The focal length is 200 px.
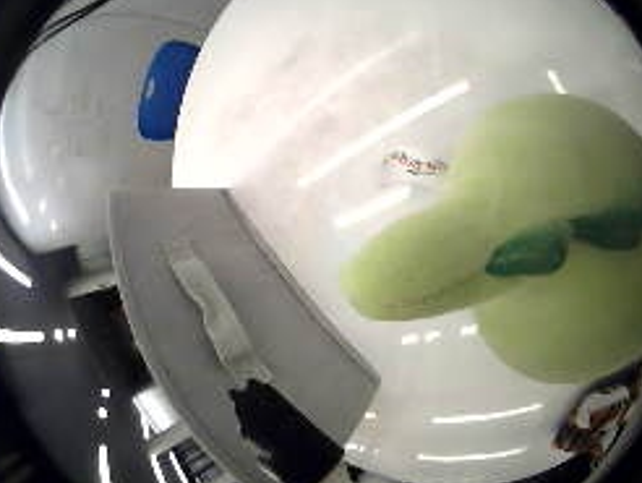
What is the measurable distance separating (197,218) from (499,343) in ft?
0.86

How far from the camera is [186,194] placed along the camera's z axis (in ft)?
0.70

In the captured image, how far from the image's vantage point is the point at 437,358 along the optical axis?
0.454 ft

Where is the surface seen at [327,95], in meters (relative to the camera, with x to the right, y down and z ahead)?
(0.004, -0.132, 0.150)

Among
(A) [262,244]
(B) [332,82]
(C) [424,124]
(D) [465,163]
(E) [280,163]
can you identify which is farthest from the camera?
(A) [262,244]

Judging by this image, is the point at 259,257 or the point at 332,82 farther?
the point at 259,257

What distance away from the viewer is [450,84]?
93 millimetres

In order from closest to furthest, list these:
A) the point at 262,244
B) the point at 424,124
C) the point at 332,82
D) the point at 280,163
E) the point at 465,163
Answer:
the point at 465,163 → the point at 424,124 → the point at 332,82 → the point at 280,163 → the point at 262,244

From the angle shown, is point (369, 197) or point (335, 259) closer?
point (369, 197)

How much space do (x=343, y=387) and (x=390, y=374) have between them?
0.05m

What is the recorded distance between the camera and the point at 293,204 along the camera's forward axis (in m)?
0.20

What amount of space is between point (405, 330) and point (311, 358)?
0.09 metres

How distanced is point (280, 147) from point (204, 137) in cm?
20.9

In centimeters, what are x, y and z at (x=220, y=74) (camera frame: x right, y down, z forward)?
(-17.9, -28.3, 24.6)

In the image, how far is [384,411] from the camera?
183 millimetres

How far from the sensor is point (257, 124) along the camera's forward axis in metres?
0.21

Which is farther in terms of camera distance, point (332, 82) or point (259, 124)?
point (259, 124)

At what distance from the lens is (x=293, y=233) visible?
0.674 feet

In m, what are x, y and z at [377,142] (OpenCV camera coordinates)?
(0.042, -0.076, 0.136)

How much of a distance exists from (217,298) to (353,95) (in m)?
0.20

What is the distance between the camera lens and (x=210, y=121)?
0.28m

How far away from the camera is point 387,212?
0.14 metres
